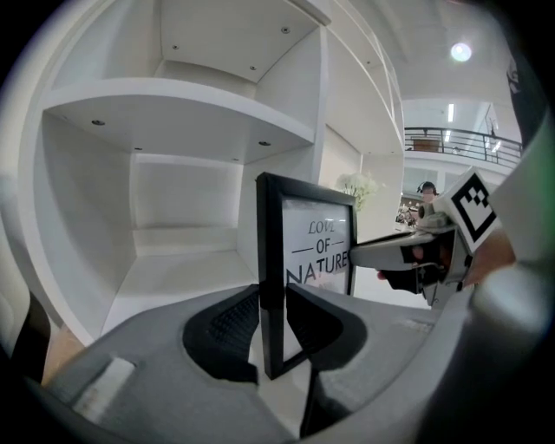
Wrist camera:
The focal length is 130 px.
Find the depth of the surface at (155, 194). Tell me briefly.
Depth: 23.2 cm.

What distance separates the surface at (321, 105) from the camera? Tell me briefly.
Around 12.4 cm.

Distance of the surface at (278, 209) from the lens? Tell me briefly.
Roughly 10.6 cm from the viewpoint.

